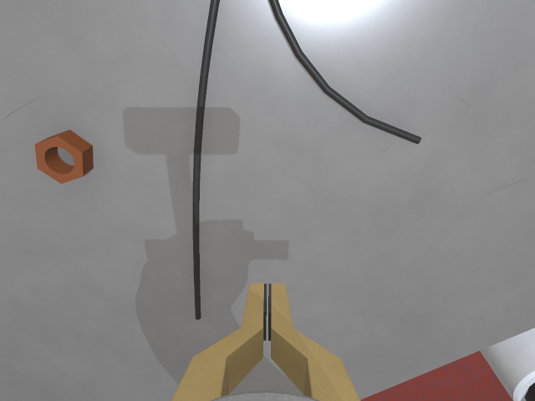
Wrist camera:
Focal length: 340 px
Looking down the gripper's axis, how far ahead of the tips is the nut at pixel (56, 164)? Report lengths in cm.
12.2cm
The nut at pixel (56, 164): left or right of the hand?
Left
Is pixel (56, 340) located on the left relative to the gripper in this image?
Yes
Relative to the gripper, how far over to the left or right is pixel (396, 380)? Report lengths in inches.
Right 5.6in
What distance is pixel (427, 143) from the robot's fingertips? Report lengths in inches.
7.2in
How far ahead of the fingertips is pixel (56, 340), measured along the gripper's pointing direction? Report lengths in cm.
13.3cm
